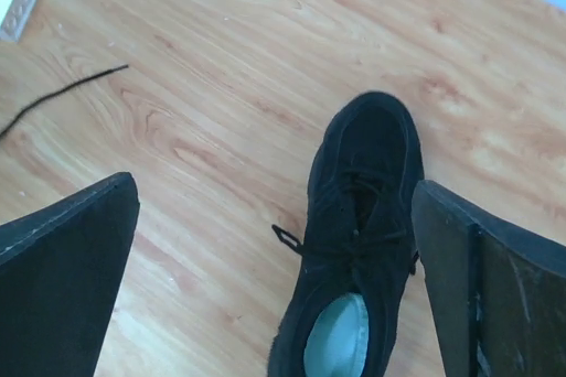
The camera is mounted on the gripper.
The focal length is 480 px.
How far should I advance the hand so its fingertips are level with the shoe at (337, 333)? Something like 0.8in.
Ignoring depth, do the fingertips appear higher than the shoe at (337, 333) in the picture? Yes.
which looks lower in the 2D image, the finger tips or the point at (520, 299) The point at (520, 299) is lower in the 2D image.
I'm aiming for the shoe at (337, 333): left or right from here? Right!
